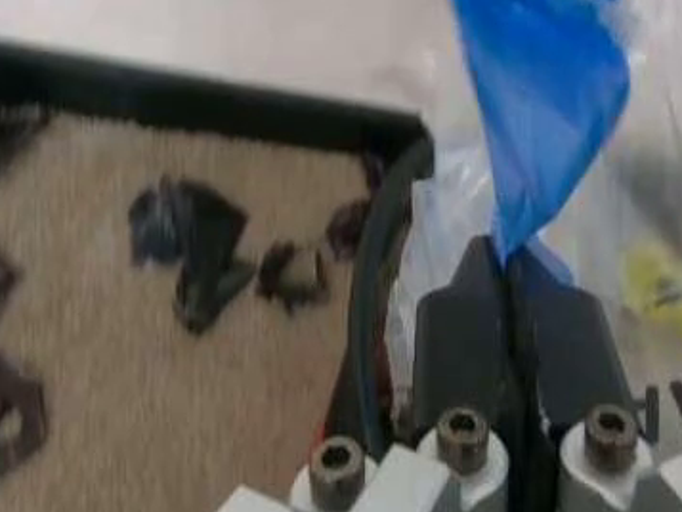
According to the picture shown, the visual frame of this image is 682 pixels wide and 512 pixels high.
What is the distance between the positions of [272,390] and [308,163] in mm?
174

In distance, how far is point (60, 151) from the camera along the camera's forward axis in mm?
525

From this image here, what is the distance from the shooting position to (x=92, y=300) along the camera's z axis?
487 millimetres

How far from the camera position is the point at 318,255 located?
22.01 inches

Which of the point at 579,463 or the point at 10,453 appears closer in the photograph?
the point at 579,463

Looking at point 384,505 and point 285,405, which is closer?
point 384,505

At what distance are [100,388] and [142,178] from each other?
0.449 ft

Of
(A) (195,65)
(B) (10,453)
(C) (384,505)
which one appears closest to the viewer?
(C) (384,505)

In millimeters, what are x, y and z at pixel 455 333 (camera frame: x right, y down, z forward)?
(21, 10, 108)

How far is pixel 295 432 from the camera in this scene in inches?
19.43

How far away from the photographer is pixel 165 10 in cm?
48.1

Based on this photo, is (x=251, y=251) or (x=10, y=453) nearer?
(x=10, y=453)

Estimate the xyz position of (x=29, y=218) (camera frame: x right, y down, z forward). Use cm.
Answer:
(-22.4, -2.0, 49.8)

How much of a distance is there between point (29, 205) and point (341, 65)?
0.817 feet

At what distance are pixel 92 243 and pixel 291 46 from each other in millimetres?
189

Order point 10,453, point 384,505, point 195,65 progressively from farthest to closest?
point 195,65 > point 10,453 > point 384,505

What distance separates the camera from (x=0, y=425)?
441mm

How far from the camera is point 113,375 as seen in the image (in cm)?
47.2

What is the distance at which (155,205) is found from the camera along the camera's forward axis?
53.0 cm

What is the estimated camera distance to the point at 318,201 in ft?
1.909

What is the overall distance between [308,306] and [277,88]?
0.142m

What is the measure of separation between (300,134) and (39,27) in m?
0.208

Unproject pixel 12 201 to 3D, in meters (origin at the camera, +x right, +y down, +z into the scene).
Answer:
(-0.237, -0.029, 0.499)
